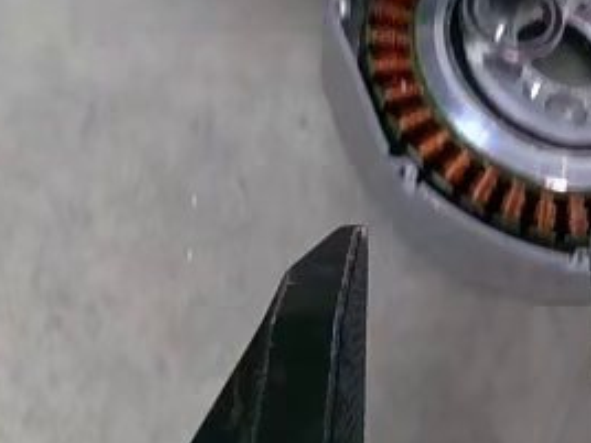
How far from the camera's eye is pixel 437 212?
0.12 meters

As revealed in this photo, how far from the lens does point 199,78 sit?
0.15 meters

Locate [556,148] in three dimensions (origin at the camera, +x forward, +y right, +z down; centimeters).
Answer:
(13.1, 4.0, -1.1)

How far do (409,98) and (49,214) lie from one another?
5.8 cm

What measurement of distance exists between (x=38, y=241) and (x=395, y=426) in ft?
0.20

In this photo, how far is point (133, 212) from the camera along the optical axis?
0.14 metres

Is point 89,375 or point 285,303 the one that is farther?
point 89,375

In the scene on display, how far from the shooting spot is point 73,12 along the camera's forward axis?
151 mm

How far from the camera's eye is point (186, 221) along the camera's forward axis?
0.14 meters

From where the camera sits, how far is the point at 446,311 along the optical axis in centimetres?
14.0

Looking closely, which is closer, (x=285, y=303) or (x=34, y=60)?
(x=285, y=303)

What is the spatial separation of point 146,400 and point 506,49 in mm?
75

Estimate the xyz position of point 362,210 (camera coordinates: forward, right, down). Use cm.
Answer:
(14.4, 1.1, -0.2)

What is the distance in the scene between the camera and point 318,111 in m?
0.15

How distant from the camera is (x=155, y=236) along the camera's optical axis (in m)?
0.14

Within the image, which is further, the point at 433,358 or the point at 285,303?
the point at 433,358

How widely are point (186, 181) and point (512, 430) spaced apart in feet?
0.21

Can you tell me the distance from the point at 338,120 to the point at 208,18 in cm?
3.0

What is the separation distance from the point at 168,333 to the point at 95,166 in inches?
1.16

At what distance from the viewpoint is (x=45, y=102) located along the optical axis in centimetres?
14.4

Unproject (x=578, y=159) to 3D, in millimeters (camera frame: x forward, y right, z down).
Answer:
(130, 43, -9)
